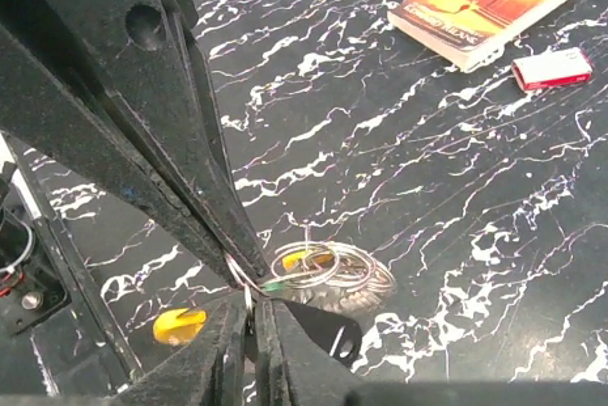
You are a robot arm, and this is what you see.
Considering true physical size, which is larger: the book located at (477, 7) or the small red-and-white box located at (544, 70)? book
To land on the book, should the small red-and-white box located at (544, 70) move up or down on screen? up
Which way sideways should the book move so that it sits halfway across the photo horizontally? left
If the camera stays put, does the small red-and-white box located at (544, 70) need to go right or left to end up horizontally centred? left
